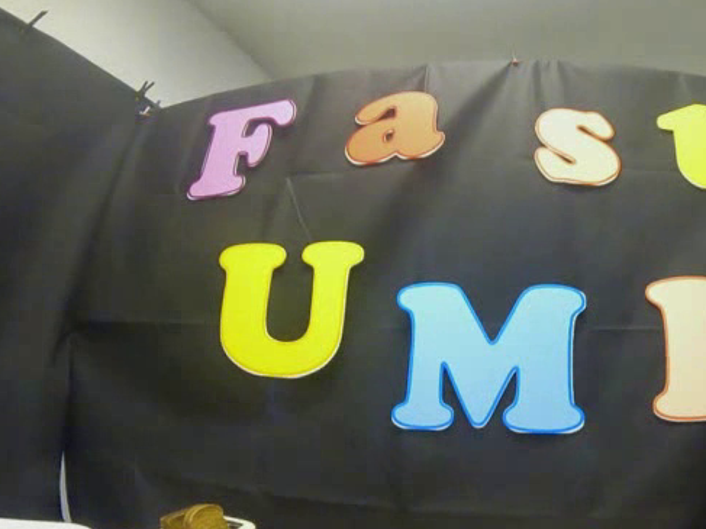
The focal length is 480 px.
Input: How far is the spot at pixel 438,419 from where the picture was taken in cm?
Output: 77.9 cm.
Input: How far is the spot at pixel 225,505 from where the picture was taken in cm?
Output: 83.6 cm.
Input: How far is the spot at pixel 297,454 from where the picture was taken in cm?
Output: 83.4 cm.
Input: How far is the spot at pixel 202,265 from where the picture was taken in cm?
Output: 107.7 cm.
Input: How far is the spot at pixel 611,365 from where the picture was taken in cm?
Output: 71.6 cm.
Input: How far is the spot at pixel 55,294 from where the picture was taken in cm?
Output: 114.0 cm.
